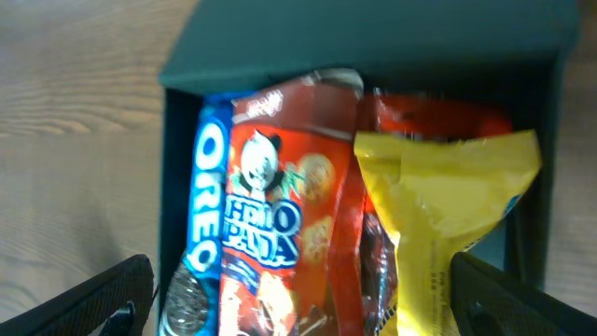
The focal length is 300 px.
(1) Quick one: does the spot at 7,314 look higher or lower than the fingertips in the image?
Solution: lower
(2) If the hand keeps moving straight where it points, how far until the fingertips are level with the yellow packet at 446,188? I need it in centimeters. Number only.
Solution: 1.9
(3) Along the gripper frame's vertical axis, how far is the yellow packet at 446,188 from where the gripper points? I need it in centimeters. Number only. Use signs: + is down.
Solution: -2.2
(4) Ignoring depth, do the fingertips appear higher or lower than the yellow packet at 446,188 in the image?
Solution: lower
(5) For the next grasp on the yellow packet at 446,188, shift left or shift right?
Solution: right
